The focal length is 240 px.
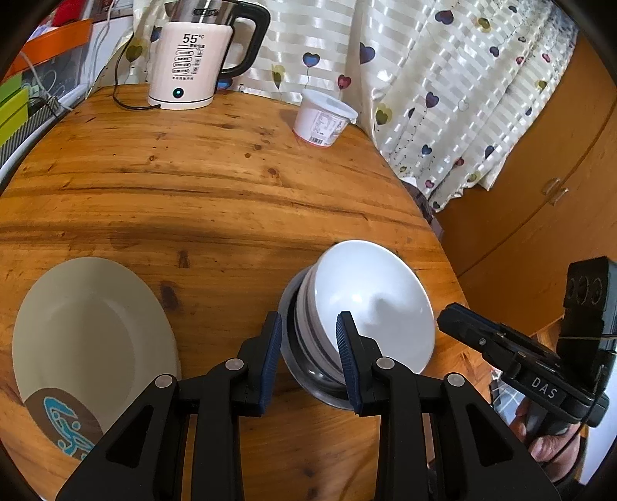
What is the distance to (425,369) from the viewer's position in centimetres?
23.5

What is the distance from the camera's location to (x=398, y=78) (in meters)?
0.510

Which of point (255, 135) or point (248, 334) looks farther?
point (255, 135)

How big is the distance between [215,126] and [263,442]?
433 mm

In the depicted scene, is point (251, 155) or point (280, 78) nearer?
point (251, 155)

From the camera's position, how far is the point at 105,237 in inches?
6.61

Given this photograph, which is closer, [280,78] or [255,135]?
[255,135]

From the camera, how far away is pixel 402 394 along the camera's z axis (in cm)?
6.2

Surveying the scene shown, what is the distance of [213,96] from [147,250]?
0.429m

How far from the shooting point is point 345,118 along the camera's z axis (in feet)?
1.229

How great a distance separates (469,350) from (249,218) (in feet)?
1.218

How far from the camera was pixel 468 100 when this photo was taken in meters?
0.573

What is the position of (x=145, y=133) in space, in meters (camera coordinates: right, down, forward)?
(-0.248, -0.192, 0.263)

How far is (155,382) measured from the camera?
0.203 ft

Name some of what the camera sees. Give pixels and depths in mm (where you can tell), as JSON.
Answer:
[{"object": "steel bowl", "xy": [309, 370], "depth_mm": 144}, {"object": "white tub", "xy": [322, 123], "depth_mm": 380}, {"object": "electric kettle", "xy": [189, 66]}]

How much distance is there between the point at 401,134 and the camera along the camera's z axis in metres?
0.661

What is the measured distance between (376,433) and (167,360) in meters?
0.190

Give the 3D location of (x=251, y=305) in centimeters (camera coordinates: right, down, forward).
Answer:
(-4.9, 4.1, 20.2)
